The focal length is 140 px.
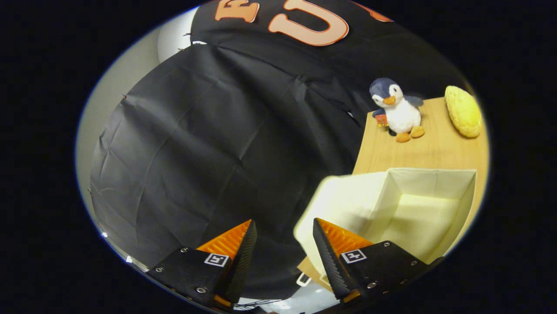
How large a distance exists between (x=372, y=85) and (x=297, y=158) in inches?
22.90

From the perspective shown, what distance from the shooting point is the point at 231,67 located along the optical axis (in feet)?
2.080

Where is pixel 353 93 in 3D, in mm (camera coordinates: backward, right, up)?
(-688, 427, 480)

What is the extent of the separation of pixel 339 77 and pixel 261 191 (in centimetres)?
81.9

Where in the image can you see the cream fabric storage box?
(435, 183)

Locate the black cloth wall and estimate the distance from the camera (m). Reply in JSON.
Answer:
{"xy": [209, 144], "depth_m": 0.605}

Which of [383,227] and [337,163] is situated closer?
[383,227]

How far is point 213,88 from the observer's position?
619 mm

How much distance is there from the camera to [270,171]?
2.360 feet

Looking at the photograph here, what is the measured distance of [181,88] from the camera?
21.26 inches

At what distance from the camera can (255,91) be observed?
2.314ft

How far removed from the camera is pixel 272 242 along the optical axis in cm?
67.5

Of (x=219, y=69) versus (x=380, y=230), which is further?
(x=219, y=69)

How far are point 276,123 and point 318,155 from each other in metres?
0.349

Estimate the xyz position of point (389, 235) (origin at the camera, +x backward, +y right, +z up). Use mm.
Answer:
(-218, 245, -192)

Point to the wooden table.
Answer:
(417,150)

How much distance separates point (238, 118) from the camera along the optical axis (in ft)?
2.184

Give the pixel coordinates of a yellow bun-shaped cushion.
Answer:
[463, 111]

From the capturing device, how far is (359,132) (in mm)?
860

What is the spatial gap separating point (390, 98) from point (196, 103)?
2.689 ft

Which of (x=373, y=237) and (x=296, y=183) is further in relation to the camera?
(x=296, y=183)

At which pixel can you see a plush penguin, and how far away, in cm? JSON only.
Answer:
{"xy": [398, 109], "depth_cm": 28.3}
